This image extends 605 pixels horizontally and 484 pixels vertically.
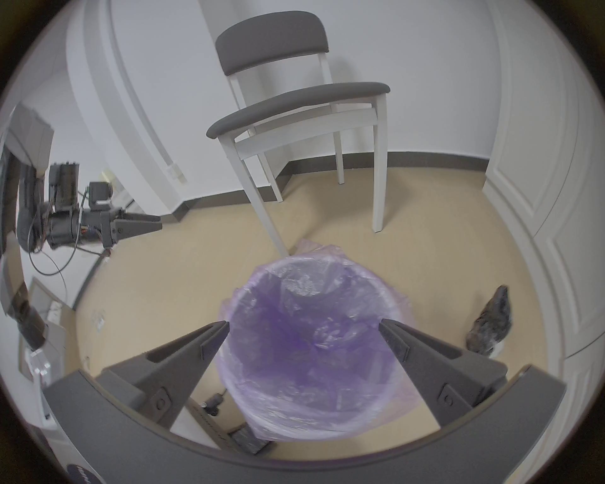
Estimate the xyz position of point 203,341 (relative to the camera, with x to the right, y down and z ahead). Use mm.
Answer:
(-45, 45, 61)

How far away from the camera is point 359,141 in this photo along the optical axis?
75.4 centimetres

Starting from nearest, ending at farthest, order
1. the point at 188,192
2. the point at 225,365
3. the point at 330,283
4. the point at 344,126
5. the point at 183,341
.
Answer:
1. the point at 183,341
2. the point at 225,365
3. the point at 330,283
4. the point at 344,126
5. the point at 188,192

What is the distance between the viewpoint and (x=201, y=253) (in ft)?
2.355

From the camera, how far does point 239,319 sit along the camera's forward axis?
0.698 feet

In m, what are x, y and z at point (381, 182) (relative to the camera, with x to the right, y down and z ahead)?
(0.216, -0.161, 0.404)

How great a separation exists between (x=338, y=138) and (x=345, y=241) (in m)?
0.451

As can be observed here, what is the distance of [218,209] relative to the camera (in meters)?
0.965

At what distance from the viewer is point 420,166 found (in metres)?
0.737

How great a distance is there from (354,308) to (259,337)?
15.2 centimetres

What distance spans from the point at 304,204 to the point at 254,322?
60.9 centimetres

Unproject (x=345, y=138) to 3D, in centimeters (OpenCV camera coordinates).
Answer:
(22.9, -54.5, 76.1)

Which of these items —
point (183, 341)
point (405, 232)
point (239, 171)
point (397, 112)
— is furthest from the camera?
point (397, 112)

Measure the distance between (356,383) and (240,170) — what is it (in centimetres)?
41.8

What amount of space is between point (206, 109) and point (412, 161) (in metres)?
1.056

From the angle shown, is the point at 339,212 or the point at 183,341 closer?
the point at 183,341

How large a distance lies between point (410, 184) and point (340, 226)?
435 millimetres

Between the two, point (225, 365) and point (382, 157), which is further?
point (382, 157)

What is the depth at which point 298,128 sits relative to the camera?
0.945 ft

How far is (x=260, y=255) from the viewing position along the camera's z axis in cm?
60.8

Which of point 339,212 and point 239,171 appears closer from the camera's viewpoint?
point 239,171

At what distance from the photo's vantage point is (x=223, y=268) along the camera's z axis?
0.614 m

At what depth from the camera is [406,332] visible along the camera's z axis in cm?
6.9
